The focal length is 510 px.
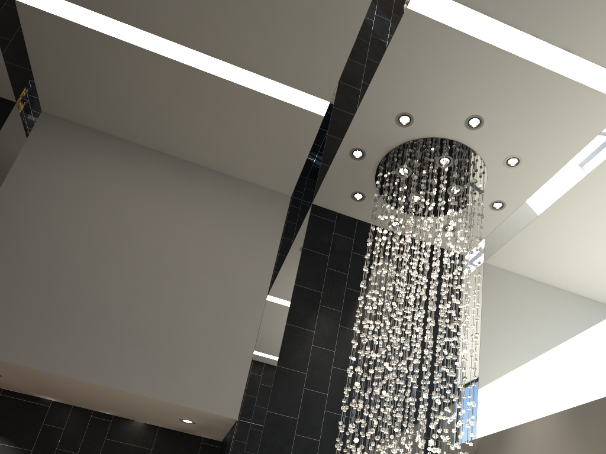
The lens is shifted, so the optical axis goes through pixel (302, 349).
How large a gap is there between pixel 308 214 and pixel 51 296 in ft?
10.8

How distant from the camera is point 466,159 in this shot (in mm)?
5562

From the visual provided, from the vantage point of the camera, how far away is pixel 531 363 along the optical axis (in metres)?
6.97

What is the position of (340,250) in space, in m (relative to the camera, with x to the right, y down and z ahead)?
(0.50, -1.31, 6.75)

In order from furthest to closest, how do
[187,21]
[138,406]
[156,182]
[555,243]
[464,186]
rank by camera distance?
[555,243] → [156,182] → [138,406] → [464,186] → [187,21]

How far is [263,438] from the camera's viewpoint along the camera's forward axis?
5.58 metres

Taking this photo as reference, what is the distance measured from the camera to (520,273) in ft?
24.5

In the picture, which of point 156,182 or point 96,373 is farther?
point 156,182

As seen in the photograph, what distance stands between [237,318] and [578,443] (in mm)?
3757

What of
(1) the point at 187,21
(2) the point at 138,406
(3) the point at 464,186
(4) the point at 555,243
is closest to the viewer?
(1) the point at 187,21

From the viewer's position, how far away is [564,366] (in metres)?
7.11

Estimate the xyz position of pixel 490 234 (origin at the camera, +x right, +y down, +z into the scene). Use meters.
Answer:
(2.50, -1.54, 6.81)

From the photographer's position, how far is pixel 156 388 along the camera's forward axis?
545cm

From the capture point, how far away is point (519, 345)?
7.02 meters

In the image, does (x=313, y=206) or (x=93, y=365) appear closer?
(x=93, y=365)

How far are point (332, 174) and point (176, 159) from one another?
2.02 meters

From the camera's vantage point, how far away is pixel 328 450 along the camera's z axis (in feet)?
18.8

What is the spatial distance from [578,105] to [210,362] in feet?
14.8

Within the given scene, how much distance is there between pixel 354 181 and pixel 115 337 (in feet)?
11.2

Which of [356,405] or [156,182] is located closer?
[356,405]

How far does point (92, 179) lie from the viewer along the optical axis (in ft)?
20.0

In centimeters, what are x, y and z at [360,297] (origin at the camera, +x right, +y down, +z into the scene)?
(61, -55, 541)

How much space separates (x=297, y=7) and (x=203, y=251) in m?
2.73
